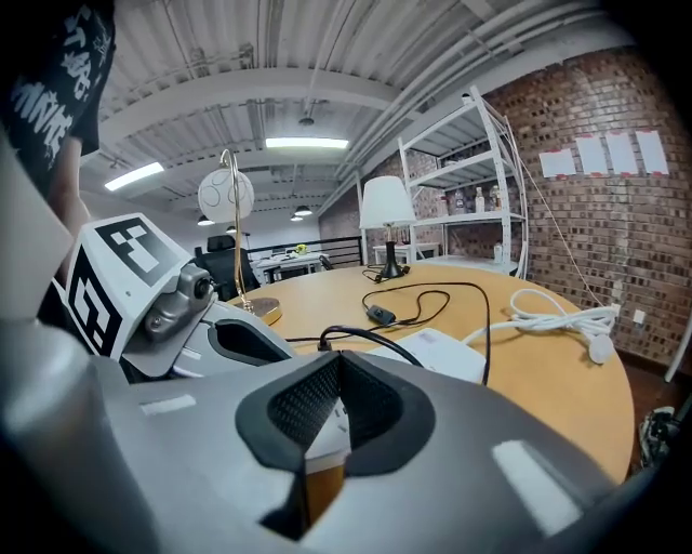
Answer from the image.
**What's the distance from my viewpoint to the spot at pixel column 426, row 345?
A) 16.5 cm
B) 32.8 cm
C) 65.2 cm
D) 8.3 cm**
A) 16.5 cm

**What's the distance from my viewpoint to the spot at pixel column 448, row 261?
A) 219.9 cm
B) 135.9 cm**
B) 135.9 cm

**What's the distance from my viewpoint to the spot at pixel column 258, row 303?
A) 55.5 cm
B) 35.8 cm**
B) 35.8 cm

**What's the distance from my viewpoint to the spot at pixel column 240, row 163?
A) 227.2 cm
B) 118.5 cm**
A) 227.2 cm

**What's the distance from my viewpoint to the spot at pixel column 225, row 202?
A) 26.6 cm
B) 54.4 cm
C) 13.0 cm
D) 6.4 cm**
A) 26.6 cm

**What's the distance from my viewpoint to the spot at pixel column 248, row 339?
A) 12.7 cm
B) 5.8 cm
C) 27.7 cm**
A) 12.7 cm

